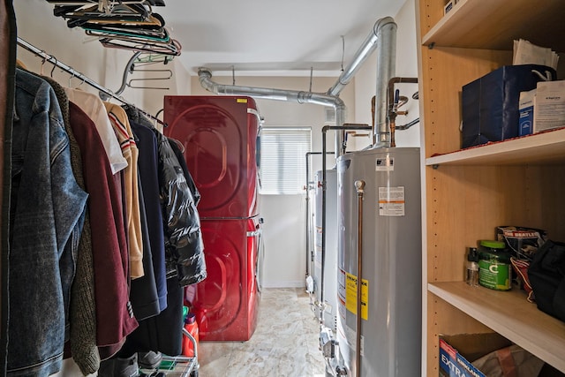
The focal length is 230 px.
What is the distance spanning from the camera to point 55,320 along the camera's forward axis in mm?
553

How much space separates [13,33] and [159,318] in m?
1.21

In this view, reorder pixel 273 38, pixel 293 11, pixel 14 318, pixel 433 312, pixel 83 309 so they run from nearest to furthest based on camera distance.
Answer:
pixel 14 318, pixel 83 309, pixel 433 312, pixel 293 11, pixel 273 38

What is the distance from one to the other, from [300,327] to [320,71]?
2.87 m

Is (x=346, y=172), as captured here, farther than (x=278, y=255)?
No

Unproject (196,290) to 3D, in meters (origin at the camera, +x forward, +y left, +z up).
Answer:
(1.94, 0.71, -0.84)

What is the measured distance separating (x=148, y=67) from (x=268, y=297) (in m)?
2.72

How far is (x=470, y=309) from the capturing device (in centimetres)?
64

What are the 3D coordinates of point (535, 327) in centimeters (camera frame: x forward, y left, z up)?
(55, -60, -33)

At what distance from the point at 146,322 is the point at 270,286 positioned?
2.09m

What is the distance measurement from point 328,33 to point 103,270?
2428 mm

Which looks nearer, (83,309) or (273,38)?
(83,309)

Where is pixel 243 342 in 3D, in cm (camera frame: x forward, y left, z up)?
(199, 34, -131)

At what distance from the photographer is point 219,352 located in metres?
1.87

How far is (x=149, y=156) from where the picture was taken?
1.04 metres

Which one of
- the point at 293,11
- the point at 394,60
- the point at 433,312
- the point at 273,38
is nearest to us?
the point at 433,312

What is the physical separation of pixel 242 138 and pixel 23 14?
1.24m

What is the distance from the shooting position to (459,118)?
804 mm

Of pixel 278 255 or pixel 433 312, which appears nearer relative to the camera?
pixel 433 312

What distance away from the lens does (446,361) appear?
760 mm

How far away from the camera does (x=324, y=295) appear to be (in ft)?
6.80

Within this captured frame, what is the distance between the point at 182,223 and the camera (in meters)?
1.12

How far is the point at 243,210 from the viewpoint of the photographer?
1916 mm
